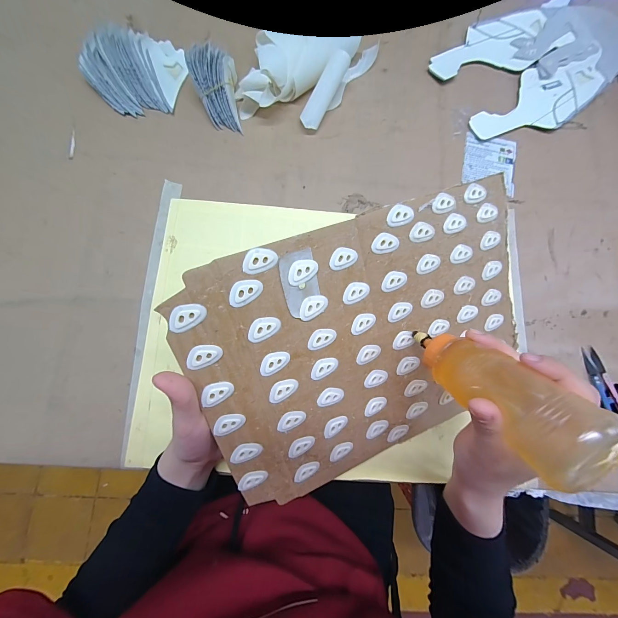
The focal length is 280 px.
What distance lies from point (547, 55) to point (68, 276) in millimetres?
722

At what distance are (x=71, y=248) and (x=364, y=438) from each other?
396 mm

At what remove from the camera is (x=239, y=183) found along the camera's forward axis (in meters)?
0.357

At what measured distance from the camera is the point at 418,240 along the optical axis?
243 mm

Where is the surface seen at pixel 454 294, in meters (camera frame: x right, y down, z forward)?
(0.142, -0.014, 0.270)

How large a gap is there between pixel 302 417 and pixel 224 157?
0.335 meters

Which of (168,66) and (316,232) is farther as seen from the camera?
(168,66)

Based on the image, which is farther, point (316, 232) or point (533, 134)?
point (533, 134)

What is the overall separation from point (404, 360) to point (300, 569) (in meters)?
0.281

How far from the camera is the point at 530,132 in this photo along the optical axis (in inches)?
15.33

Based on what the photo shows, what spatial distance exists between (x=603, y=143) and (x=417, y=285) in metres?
0.413

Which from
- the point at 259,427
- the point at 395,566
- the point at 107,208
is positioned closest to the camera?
the point at 259,427

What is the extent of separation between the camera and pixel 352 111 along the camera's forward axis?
1.251 feet

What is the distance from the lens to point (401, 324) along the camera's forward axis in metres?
0.259

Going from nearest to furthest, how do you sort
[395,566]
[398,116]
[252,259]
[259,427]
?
[252,259], [259,427], [398,116], [395,566]

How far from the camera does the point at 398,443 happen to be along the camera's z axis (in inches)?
11.95

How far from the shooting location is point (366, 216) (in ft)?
0.740

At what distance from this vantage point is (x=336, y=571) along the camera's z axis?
33.2 centimetres

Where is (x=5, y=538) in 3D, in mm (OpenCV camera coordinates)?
(-919, 695, 834)

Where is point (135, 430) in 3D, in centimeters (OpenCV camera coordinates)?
(-18.6, 13.1, 29.6)

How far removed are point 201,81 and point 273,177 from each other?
0.140 metres

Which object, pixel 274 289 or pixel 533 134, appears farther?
pixel 533 134

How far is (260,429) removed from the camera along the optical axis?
0.233 metres
